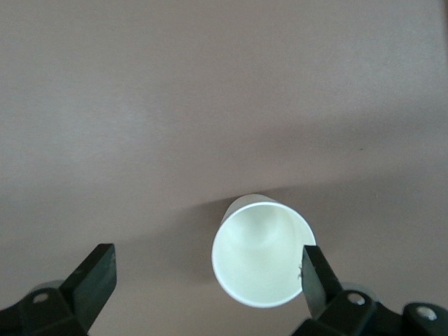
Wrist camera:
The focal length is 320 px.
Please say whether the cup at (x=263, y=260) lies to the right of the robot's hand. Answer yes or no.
Yes
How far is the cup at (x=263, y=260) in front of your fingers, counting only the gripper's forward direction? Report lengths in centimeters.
Something like 11.4 cm.
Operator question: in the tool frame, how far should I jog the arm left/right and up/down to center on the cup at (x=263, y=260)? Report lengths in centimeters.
You'd move 4.1 cm right and 5.2 cm down.
